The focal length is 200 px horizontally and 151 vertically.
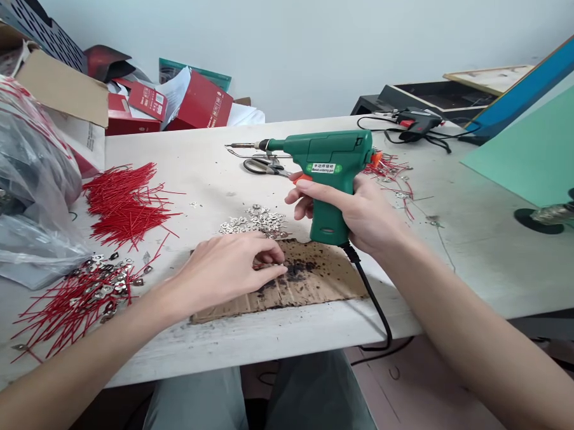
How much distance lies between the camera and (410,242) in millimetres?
210

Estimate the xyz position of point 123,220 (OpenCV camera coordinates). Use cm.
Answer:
(-24.8, 1.1, 26.4)

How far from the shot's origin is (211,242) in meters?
0.212

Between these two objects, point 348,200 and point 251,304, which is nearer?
point 348,200

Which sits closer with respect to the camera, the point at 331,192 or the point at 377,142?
the point at 331,192

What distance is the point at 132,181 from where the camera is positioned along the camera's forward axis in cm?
32.0

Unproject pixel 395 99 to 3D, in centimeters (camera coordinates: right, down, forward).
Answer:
(40.6, -59.2, 91.3)

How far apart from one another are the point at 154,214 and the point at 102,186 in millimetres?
119

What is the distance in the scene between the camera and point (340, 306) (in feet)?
0.837

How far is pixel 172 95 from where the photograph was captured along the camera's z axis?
84.5cm

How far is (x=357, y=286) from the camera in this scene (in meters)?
0.271

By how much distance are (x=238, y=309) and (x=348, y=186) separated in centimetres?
21.4

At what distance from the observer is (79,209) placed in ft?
0.891

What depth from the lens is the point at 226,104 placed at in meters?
0.923

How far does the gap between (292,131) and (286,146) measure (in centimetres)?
30.5

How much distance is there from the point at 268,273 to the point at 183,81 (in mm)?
1098

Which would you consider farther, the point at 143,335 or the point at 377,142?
the point at 377,142

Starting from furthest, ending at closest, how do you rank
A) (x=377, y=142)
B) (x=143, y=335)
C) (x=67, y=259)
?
(x=377, y=142) → (x=67, y=259) → (x=143, y=335)

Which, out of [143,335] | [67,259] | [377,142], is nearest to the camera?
[143,335]

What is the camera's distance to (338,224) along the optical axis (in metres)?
0.236

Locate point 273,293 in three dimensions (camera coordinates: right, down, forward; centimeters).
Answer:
(-1.7, 12.4, 24.2)

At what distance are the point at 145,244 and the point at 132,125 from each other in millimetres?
807

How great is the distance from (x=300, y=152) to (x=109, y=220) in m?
0.304
